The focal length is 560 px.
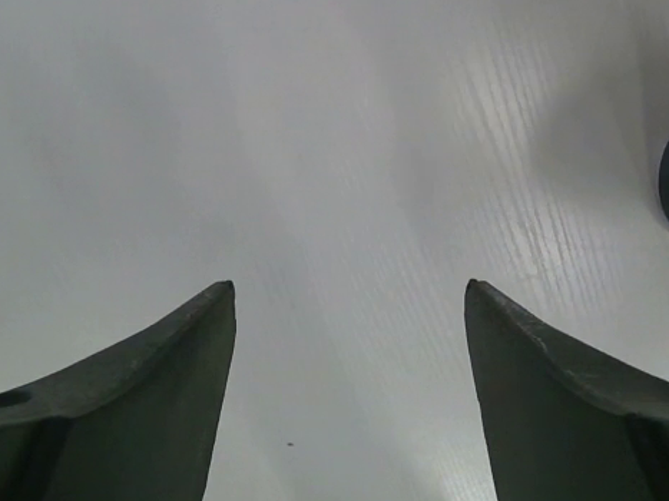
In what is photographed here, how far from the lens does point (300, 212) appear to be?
0.940ft

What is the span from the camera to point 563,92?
0.289 metres

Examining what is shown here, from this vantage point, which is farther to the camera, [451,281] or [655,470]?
[451,281]

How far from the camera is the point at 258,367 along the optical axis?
30.4 cm

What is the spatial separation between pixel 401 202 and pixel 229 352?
16.6 cm

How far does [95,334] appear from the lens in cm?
28.8

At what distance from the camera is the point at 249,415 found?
0.310 meters

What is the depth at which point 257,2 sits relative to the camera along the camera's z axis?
26.0cm

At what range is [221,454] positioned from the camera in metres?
0.313

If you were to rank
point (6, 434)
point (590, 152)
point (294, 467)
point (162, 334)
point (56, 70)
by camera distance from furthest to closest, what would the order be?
point (294, 467), point (590, 152), point (56, 70), point (162, 334), point (6, 434)

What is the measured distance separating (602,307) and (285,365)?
0.610ft

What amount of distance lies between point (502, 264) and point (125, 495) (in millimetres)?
259

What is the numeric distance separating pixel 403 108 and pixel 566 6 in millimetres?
101

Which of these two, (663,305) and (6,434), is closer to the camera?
(6,434)

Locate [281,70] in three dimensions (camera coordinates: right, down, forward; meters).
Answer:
(-0.026, -0.087, 0.269)

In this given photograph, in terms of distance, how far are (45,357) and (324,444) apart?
0.154 metres

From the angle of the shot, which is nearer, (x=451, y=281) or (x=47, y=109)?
(x=47, y=109)

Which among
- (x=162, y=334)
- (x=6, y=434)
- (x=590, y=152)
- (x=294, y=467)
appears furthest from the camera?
(x=294, y=467)

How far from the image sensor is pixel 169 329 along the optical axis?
0.359 feet

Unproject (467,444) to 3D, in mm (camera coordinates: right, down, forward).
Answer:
(79, 115, 332)

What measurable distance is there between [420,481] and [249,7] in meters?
0.277

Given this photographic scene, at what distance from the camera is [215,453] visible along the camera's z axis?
312 millimetres

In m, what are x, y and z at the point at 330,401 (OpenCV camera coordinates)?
(-0.002, 0.084, 0.314)
